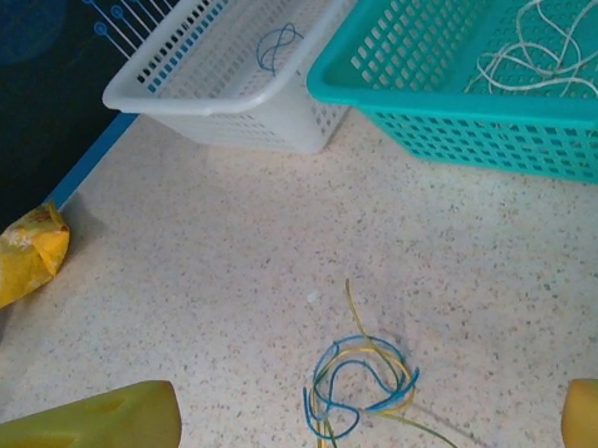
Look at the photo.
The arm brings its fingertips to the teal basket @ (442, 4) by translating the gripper 0.065 m to the right, 0.055 m up and 0.386 m forward.
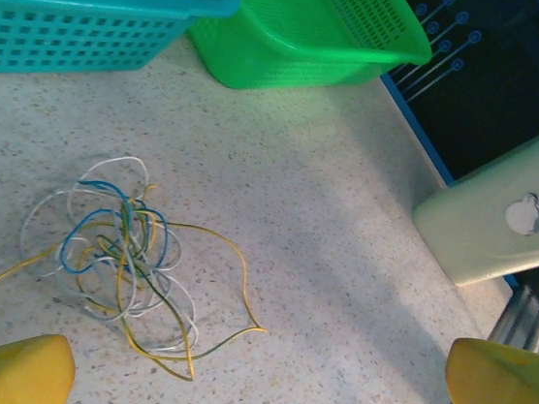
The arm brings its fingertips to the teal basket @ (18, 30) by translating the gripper 0.141 m to the left, 0.072 m up and 0.174 m forward.
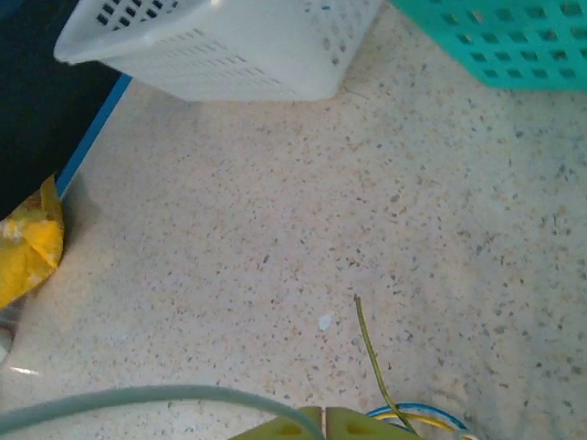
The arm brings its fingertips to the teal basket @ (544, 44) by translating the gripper 0.078 m to the right, 0.077 m up and 0.104 m forward.
